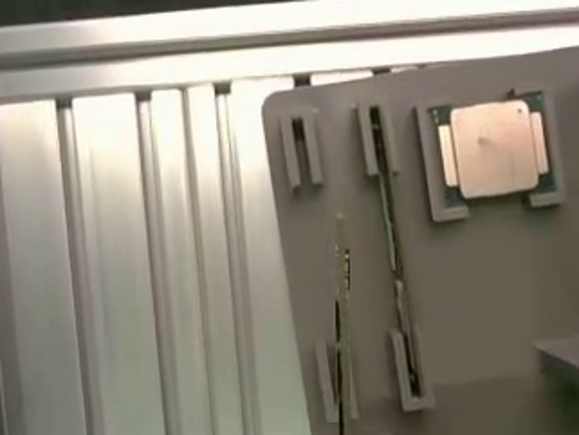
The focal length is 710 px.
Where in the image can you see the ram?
(343, 320)

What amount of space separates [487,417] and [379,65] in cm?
18.2

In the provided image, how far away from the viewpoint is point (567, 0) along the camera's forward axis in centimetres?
35.6

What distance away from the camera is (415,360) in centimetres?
32.6

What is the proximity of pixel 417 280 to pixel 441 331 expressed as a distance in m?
0.03

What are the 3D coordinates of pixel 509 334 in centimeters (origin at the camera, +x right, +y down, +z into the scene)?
(10.8, 5.8, 34.1)

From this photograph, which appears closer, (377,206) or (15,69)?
(377,206)

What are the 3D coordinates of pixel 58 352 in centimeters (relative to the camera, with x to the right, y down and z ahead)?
(-11.5, 6.8, 35.6)

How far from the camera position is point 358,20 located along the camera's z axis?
0.36 meters

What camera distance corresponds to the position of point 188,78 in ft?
1.18

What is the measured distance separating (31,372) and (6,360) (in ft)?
0.05

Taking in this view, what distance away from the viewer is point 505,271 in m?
0.34

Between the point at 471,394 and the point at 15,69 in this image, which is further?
the point at 15,69

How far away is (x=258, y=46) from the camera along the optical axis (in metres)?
0.37

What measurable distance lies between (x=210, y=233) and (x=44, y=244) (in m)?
0.08

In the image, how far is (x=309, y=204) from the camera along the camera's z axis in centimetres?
34.7

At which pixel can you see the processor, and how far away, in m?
(500,150), 0.332 m

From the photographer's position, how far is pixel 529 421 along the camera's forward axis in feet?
1.11
